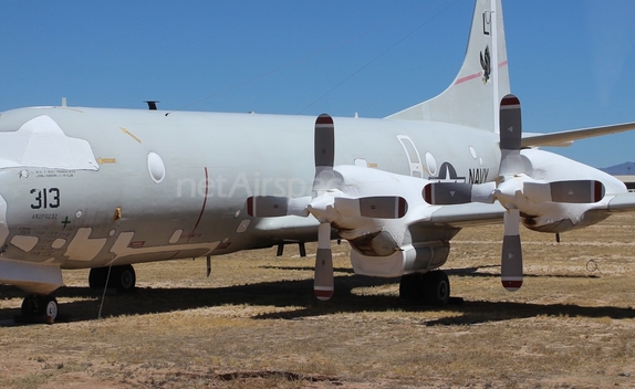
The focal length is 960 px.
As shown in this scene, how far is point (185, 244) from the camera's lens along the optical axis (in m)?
19.0

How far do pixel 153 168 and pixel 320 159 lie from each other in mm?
3163

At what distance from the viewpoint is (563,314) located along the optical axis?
58.5ft

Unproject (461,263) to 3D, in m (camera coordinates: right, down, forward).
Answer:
(4.69, 2.25, 31.46)

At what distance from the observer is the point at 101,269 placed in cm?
2262

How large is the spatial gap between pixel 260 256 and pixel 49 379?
927 inches

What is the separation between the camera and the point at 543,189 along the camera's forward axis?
16.7m

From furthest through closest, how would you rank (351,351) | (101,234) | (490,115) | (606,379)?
(490,115)
(101,234)
(351,351)
(606,379)

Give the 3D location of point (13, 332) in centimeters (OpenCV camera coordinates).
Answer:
(-509, 231, 1582)

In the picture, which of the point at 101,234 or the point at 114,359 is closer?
the point at 114,359

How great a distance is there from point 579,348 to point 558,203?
366cm

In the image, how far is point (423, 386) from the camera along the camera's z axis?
11.3 meters

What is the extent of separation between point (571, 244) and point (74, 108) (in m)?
27.4

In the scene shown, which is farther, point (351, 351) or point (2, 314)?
point (2, 314)

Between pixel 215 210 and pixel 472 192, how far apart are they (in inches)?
202

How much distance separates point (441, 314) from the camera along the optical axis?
18163 mm

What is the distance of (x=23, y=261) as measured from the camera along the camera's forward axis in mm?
16097

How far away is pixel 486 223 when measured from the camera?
62.3ft

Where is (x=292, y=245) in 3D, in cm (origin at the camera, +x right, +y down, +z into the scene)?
(-110, 227, 4217)

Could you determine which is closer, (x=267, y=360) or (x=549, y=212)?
(x=267, y=360)

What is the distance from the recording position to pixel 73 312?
18.7 metres

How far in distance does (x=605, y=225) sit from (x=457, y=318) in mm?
43591

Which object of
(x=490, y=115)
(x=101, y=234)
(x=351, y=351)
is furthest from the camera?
(x=490, y=115)
